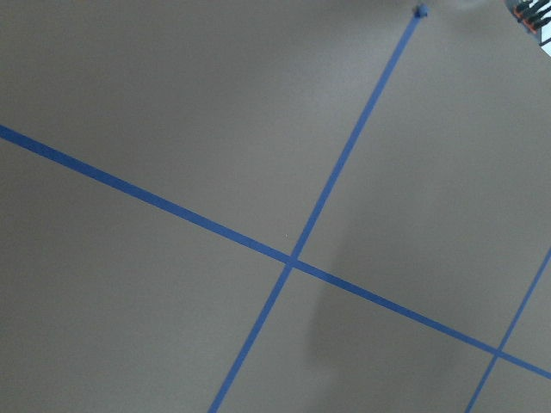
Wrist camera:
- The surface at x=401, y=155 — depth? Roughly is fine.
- 485 millimeters
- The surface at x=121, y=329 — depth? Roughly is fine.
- 403 millimeters
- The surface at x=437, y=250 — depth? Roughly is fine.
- 531 millimeters
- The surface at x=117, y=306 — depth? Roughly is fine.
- 398 millimeters
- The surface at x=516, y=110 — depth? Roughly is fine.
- 537 millimeters
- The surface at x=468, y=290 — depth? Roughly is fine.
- 564 millimeters
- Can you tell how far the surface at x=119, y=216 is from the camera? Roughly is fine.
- 384 millimeters
